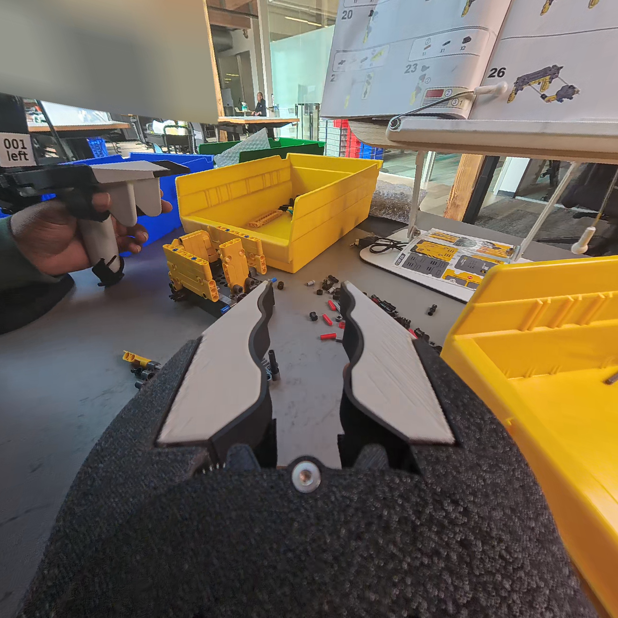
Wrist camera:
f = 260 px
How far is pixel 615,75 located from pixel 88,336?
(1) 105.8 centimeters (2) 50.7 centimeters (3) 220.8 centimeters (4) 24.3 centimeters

(2) 50.7 centimeters

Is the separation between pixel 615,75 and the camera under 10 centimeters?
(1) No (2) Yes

(1) No

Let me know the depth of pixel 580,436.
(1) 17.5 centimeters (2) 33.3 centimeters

(1) 17.5 centimeters

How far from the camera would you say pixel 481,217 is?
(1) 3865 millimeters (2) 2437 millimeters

(2) 2437 millimeters

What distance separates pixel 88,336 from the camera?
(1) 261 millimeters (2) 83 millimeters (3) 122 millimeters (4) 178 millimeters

(1) 261 millimeters

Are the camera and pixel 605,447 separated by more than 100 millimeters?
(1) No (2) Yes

(2) Yes

